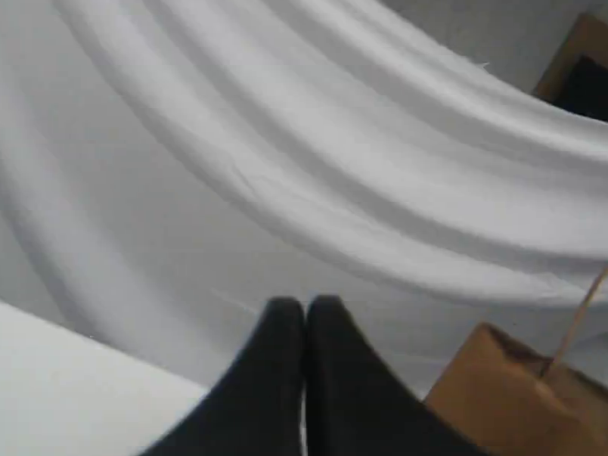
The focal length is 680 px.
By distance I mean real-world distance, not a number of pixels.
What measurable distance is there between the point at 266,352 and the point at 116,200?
3.608ft

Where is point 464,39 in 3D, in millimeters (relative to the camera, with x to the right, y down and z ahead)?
(913, -1069, 3823)

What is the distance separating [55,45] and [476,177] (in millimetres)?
729

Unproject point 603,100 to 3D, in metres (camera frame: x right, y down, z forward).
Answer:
(1.748, -0.749, 3.979)

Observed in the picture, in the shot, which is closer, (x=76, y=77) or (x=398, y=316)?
(x=76, y=77)

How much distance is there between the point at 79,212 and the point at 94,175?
0.073m

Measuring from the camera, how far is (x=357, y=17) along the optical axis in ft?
3.555

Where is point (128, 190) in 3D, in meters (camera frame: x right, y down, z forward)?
(-0.294, -0.063, 1.143)

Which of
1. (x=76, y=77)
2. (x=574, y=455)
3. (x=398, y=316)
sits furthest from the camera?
(x=398, y=316)

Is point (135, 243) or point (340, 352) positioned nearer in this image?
point (340, 352)

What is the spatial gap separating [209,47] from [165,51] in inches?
3.13

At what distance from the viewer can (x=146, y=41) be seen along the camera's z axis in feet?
3.522

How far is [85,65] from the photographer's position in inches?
42.33

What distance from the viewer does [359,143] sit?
1148 millimetres

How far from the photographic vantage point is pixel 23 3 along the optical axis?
3.423 feet

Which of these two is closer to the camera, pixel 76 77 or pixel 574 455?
pixel 574 455

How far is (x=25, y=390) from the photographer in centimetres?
58.9

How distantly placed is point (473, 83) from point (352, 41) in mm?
217

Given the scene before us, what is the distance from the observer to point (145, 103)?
1082 millimetres

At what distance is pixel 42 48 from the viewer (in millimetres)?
1064

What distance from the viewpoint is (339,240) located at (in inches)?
46.44

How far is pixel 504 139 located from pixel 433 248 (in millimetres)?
227

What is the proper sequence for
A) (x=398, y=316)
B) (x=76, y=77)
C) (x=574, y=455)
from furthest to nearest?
1. (x=398, y=316)
2. (x=76, y=77)
3. (x=574, y=455)
